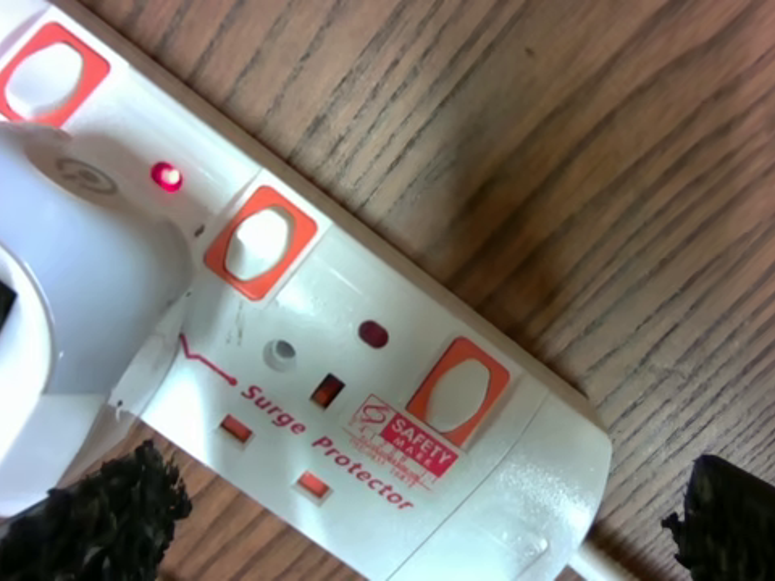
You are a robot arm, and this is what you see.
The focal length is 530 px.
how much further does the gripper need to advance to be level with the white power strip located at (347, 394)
Approx. 2.5 centimeters.
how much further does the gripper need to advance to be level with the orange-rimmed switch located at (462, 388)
Approx. 2.6 centimeters.
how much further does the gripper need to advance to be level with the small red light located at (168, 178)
Approx. 3.7 centimeters.
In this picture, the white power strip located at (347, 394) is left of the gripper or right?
Should be left.
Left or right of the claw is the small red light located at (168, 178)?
Pretty sure it's left.
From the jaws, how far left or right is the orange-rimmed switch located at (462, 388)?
0.6 centimeters right, approximately.
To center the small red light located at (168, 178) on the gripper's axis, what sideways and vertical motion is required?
Shift 5.6 centimeters left and 4.7 centimeters up.
